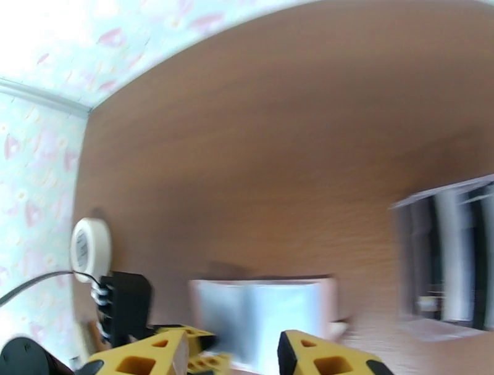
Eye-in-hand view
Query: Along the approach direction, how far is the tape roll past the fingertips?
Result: 257 millimetres
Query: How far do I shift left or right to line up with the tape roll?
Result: 260 millimetres to the left
